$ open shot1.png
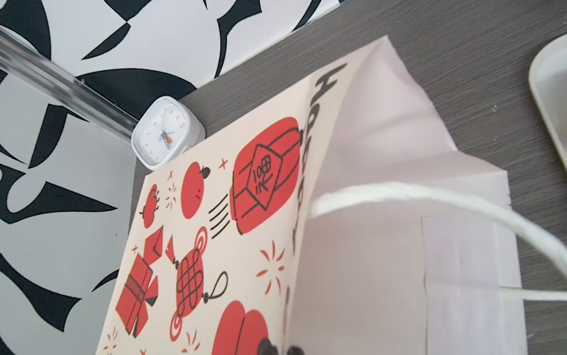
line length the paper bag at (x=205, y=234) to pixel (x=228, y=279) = 36 mm
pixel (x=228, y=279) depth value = 136 mm
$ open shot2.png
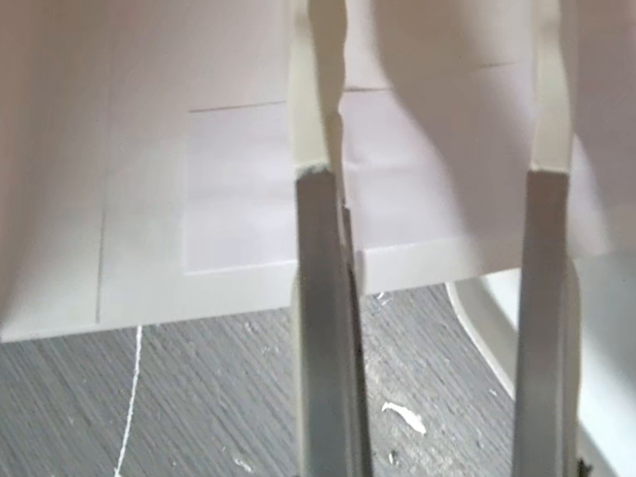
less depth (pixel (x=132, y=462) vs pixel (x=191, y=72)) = pixel (x=191, y=72)
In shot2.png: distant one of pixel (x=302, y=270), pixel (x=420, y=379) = pixel (x=420, y=379)
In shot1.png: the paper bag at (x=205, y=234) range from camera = 166 mm
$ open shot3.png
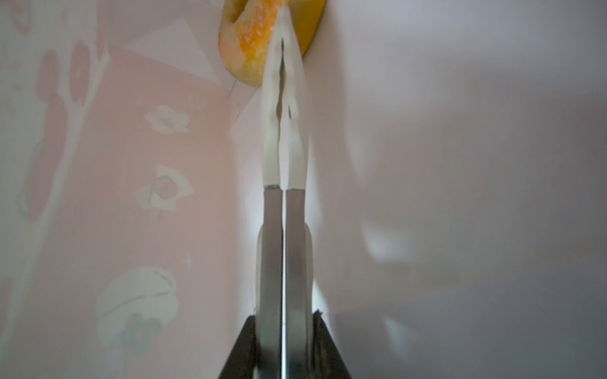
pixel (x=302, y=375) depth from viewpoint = 71 mm
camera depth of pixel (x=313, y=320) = 86 mm
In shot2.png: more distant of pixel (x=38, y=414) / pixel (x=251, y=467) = pixel (x=38, y=414)
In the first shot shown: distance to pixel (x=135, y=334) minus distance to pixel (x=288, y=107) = 55 mm
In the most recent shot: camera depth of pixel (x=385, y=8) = 93 mm
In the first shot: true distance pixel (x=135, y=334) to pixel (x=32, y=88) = 455 mm
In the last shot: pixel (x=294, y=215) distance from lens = 85 mm
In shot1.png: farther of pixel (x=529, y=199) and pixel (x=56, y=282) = pixel (x=56, y=282)
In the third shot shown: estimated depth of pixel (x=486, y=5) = 72 mm
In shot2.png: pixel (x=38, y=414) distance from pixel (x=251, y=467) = 96 mm
